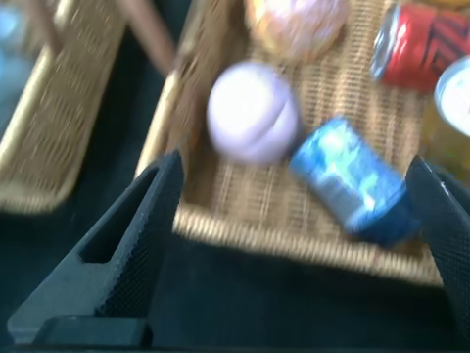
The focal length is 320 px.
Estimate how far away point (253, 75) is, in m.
0.199
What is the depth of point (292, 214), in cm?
23.2
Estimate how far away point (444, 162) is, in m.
0.166
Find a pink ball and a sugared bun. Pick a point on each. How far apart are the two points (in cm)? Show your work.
Pink ball: pixel (255, 122), depth ≈ 19.9 cm
Sugared bun: pixel (296, 25), depth ≈ 22.0 cm
Gap across the image ≈ 7.6 cm
Depth gap = 22.0 − 19.9 = 2.1 cm
Total distance = √(gap across the image² + depth gap²) = √(7.6² + 2.1²) = 7.9 cm
